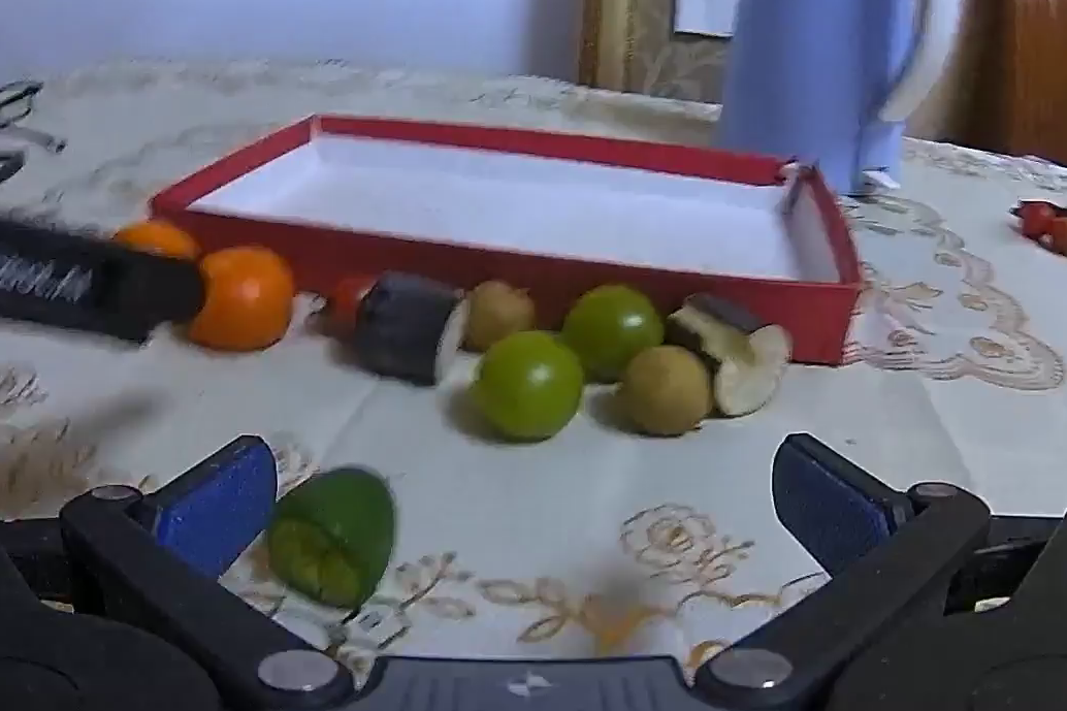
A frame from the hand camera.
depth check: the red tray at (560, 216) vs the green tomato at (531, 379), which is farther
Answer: the red tray
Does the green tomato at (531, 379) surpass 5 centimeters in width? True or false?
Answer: false
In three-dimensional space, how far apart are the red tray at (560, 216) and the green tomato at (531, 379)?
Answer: 214 millimeters
